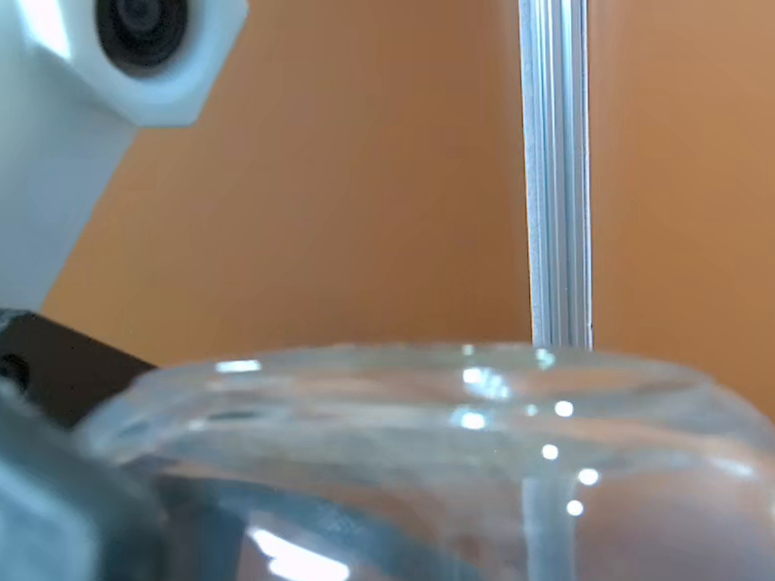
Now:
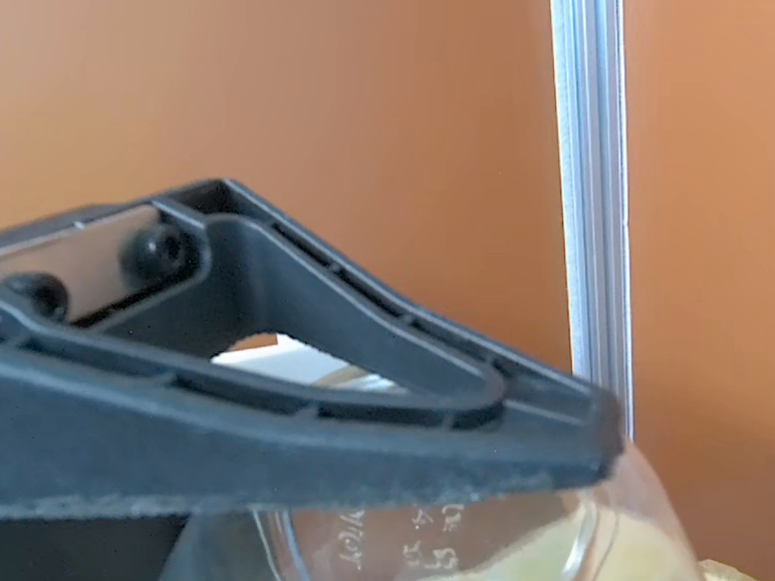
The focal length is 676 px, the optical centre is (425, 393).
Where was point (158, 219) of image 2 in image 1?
moved
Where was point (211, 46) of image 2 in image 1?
[201, 142]
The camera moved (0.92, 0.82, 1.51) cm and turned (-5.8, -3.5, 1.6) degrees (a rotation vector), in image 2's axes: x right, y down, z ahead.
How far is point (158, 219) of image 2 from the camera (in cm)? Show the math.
Match in image 1: it moved, so can't triangulate
Depth by eye ≈ 11.0 cm
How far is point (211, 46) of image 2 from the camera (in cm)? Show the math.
Match in image 1: (201, 142)
Lens distortion: small, but non-square pixels can throw off triangulation
Depth by eye ≈ 47.9 cm
